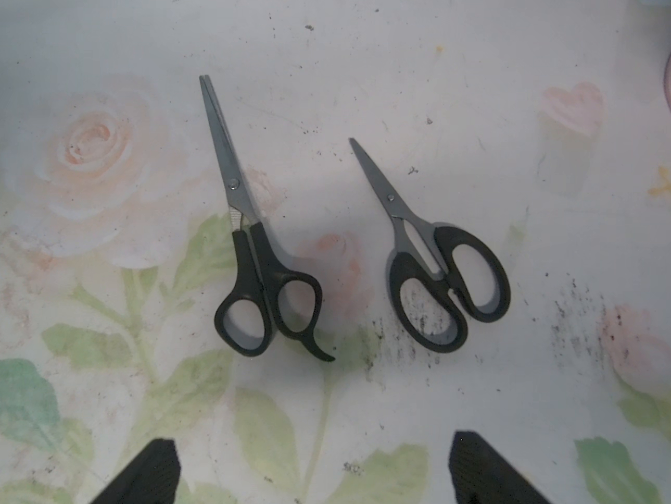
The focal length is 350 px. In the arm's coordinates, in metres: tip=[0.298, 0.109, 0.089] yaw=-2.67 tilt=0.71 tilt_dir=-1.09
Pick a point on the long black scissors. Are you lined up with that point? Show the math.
Long black scissors: pixel (263, 275)
Where the gripper would land, going straight down: (305, 400)
Error right in the image ≈ -0.022 m
Error up in the image ≈ 0.056 m
Image right, in the arm's axes = (cos(yaw), sin(yaw)) = (cos(-2.67), sin(-2.67)) = (-0.891, -0.454)
Image up, in the arm's axes = (-sin(yaw), cos(yaw)) = (0.454, -0.891)
Move = error right * image right + error up * image up = -0.022 * (-0.891, -0.454) + 0.056 * (0.454, -0.891) = (0.045, -0.040) m
Goal = tip + move = (0.298, 0.109) + (0.045, -0.040) = (0.343, 0.069) m
Distance to move = sqrt(0.045^2 + (-0.040)^2) = 0.060 m
Lined up (within 0.02 m)? 0.060 >= 0.02, so no
